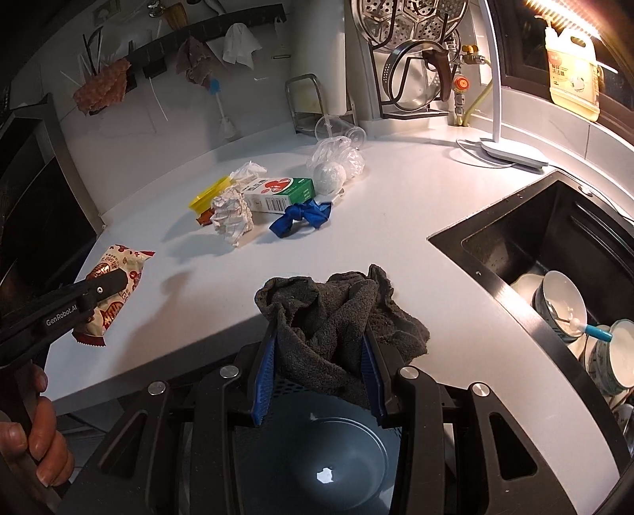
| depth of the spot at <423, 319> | 15.5 centimeters |
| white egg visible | no |
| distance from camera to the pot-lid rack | 38.9 centimeters |
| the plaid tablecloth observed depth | plaid tablecloth not visible |
